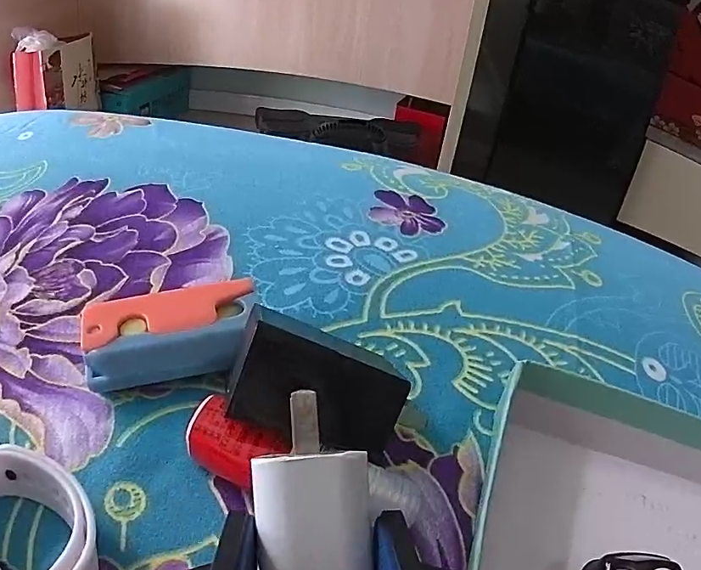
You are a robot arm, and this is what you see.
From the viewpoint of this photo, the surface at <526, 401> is 7 inches away.
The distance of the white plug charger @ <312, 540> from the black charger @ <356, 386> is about 2 inches.
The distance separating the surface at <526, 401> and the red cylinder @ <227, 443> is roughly 4 inches.
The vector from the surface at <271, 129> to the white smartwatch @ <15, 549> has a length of 48 inches.
